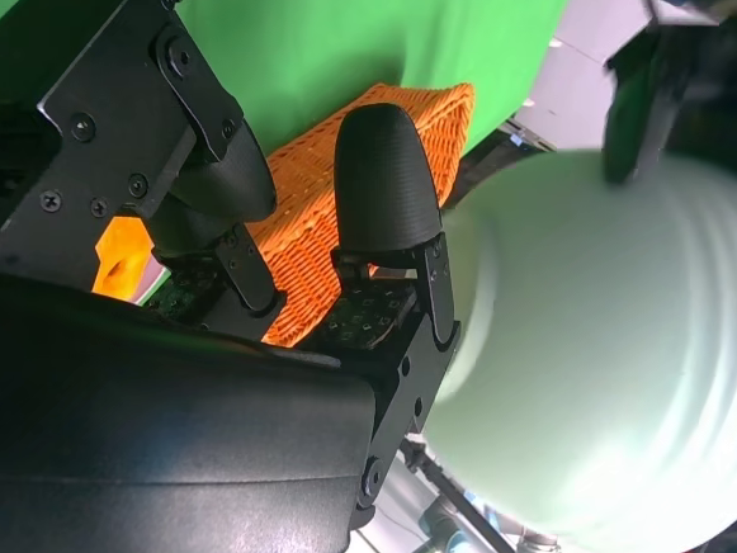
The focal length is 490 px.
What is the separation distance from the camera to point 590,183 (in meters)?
0.225

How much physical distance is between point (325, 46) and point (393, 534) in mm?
1899

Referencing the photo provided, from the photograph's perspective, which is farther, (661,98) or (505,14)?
(505,14)

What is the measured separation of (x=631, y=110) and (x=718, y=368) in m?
0.113

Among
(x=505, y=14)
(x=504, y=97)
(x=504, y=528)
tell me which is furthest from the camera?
(x=504, y=528)

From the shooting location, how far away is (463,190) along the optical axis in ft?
4.006

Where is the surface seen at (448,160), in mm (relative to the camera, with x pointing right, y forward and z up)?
(87, 531, 126)

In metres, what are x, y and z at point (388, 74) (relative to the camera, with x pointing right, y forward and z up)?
(0.020, 0.483, 0.200)

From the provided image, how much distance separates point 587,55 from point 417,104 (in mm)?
2191

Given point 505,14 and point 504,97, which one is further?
point 504,97

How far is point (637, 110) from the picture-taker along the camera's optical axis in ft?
0.682

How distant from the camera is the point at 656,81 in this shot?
201mm

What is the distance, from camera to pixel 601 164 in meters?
0.230

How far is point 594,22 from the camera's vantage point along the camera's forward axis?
2.110 metres

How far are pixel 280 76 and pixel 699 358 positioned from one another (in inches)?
12.93

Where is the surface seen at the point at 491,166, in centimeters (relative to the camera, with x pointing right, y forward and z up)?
(30.8, 122.1, 27.5)

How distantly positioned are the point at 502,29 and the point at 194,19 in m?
0.443

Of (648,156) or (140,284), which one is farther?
(140,284)

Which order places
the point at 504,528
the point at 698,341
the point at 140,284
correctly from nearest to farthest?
1. the point at 698,341
2. the point at 140,284
3. the point at 504,528

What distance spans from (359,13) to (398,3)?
0.168ft

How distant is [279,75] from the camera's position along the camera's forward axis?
373mm

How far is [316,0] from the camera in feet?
1.150

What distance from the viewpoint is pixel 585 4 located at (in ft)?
6.860
